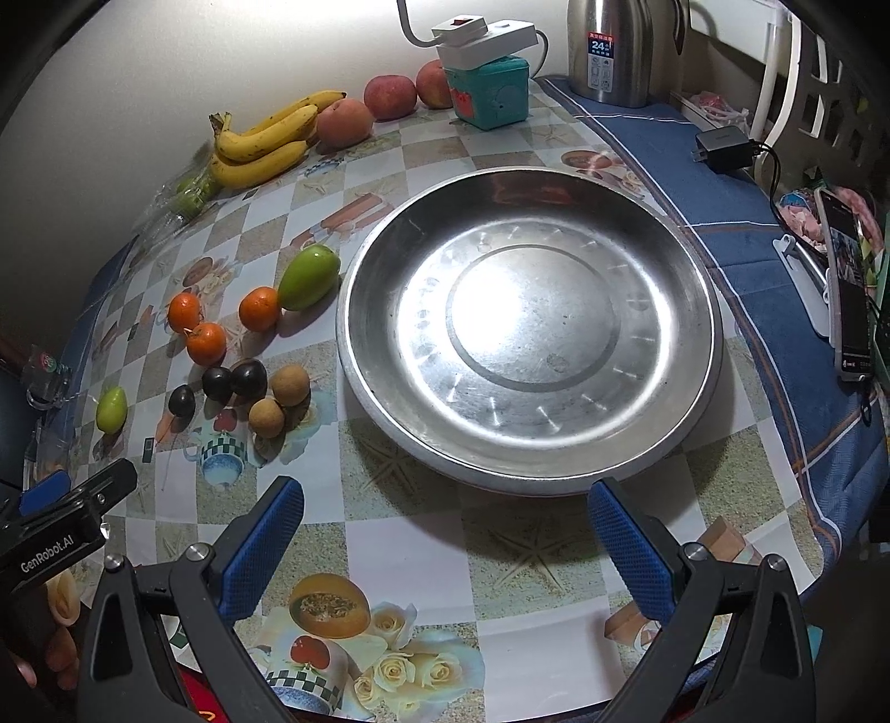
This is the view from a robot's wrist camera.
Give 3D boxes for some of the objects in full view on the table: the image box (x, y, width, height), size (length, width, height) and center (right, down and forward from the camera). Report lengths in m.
round metal basin: [337, 168, 385, 328]; [0.230, 0.230, 0.032]; [0.055, -0.041, 0.200] m

